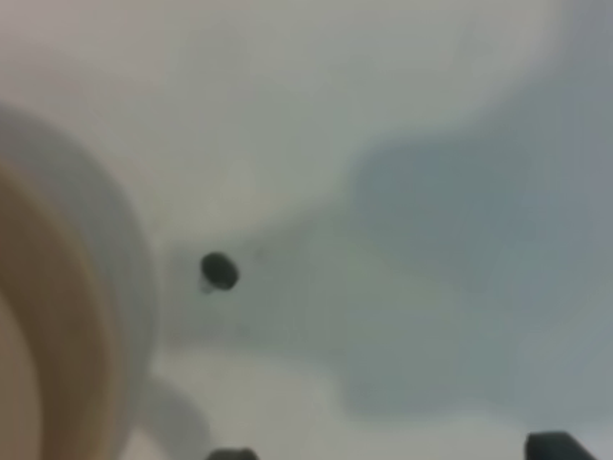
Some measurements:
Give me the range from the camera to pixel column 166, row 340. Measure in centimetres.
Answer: 18.5 cm.
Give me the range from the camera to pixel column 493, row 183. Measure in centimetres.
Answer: 19.5 cm.
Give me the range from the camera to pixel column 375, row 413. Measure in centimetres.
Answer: 19.1 cm.
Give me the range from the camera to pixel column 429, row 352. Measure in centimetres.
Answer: 19.4 cm.
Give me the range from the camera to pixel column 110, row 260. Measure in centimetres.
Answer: 18.4 cm.
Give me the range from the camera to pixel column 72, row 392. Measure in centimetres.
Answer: 17.8 cm.
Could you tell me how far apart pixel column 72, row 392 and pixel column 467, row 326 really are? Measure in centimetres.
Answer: 8.6 cm.
